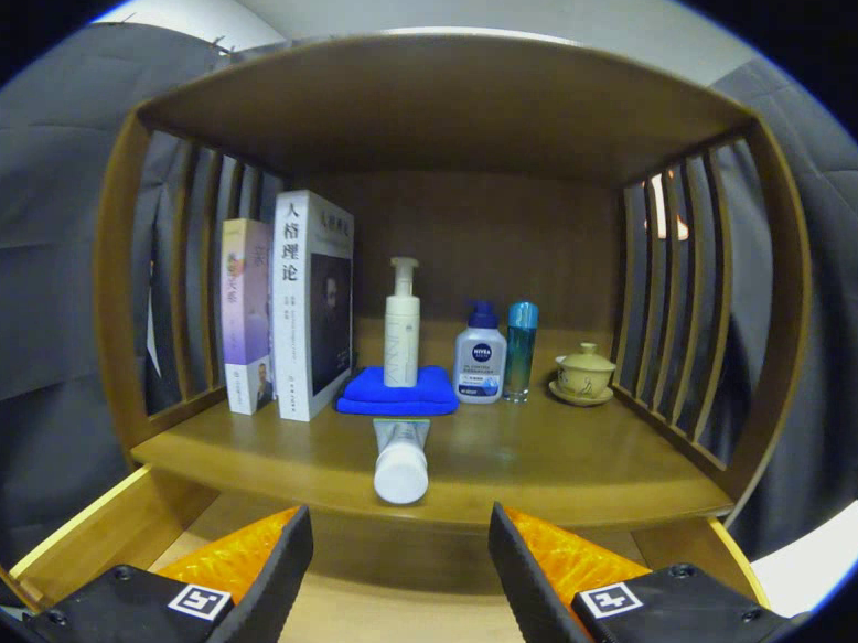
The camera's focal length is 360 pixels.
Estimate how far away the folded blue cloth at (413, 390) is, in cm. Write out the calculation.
Physical size ≈ 12.2 cm
Opposite edges: (344, 390), (452, 390)
Size in pixels = 452 - 344 = 108 px
Distance = focal length · physical size / size in pixels = 360 · 12.2 / 108 = 40.7 cm
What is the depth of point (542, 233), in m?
0.48
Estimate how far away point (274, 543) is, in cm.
11.0
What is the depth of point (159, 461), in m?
0.25
